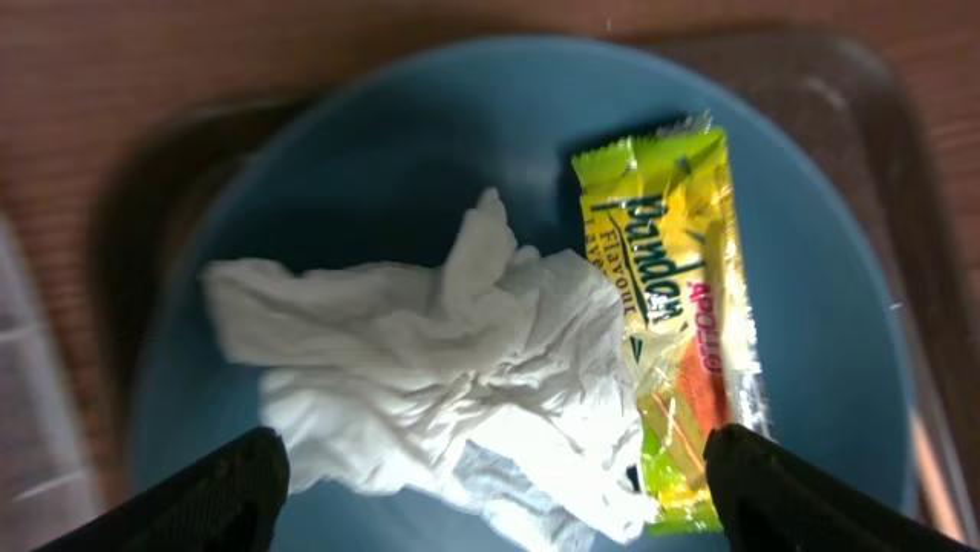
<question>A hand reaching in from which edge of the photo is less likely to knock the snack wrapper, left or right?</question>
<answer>left</answer>
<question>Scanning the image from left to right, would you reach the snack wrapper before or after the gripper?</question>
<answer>after</answer>
